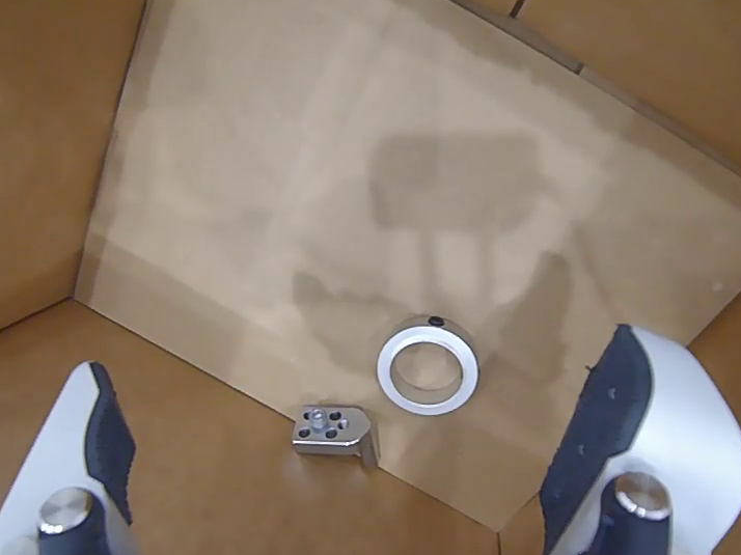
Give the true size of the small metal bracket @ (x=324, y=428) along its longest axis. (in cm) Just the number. 4.4
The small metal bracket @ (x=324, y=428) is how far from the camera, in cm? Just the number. 26.8
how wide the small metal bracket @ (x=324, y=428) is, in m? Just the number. 0.027
